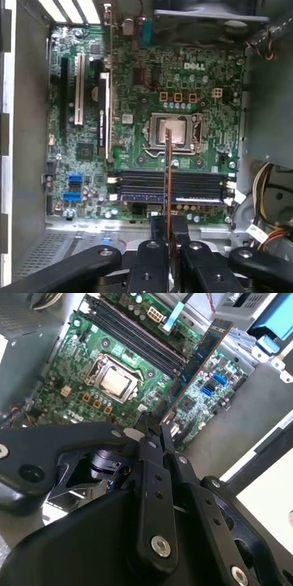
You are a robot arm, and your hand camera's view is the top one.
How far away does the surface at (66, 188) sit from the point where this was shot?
about 37.5 centimetres

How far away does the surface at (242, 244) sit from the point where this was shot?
about 38.7 centimetres

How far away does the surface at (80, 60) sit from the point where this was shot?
about 35.2 centimetres

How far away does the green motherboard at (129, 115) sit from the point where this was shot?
about 37.1 centimetres

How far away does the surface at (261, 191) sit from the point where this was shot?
about 38.2 centimetres

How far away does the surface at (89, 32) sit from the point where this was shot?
about 36.2 centimetres

